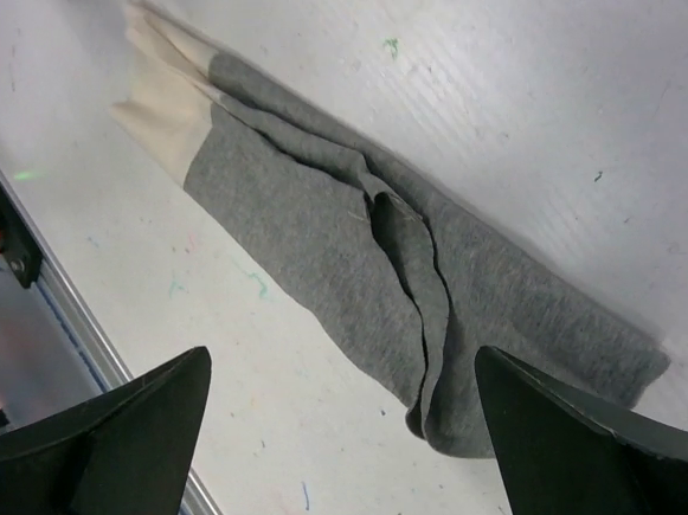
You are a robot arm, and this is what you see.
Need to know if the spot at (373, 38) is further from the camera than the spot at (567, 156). Yes
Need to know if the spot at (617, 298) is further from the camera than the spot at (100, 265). No
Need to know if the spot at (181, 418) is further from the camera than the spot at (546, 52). No
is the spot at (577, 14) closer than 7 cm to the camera No
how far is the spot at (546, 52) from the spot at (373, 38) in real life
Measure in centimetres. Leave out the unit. 6.4
